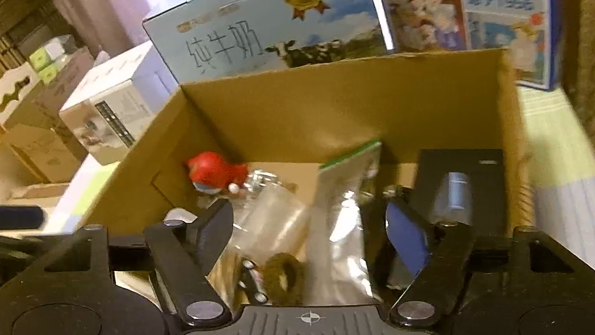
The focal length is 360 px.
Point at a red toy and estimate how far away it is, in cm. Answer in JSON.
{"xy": [210, 174], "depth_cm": 35.7}
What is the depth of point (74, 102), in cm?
49.5
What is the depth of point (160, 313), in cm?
5.4
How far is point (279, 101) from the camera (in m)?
0.349
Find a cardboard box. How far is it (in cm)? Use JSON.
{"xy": [119, 96], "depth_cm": 47.7}
